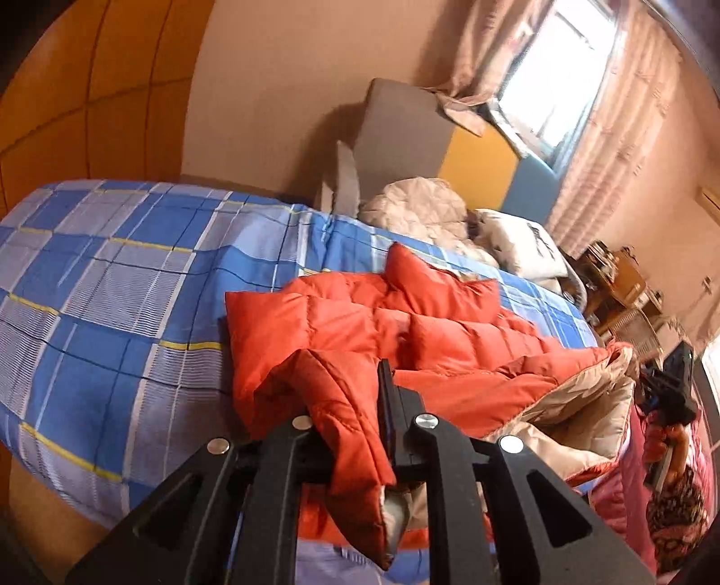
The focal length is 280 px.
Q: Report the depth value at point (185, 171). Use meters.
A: 1.283
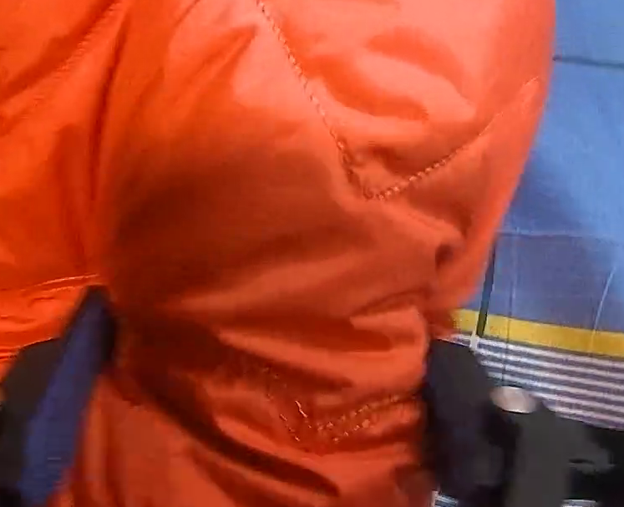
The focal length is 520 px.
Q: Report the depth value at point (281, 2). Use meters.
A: 0.071
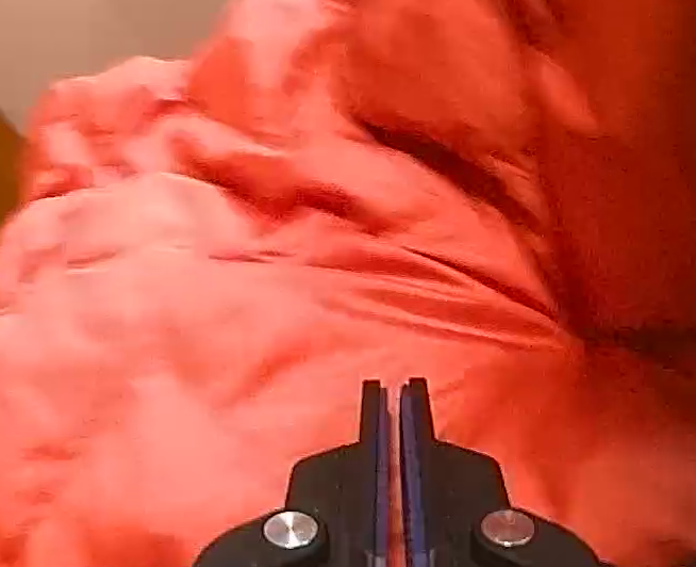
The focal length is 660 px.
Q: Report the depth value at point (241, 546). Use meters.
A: 0.075
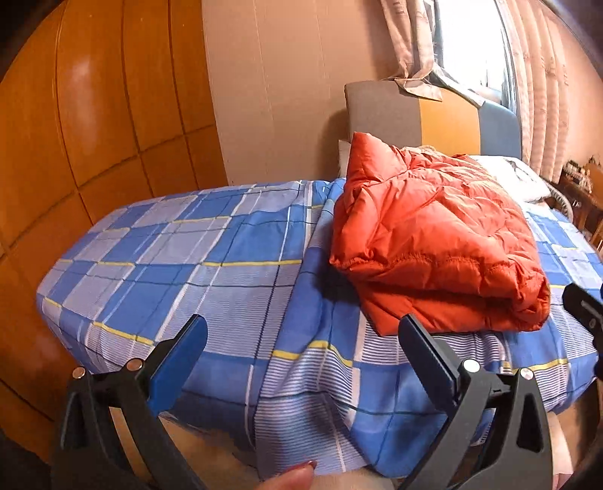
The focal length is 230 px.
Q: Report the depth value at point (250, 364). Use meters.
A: 0.212
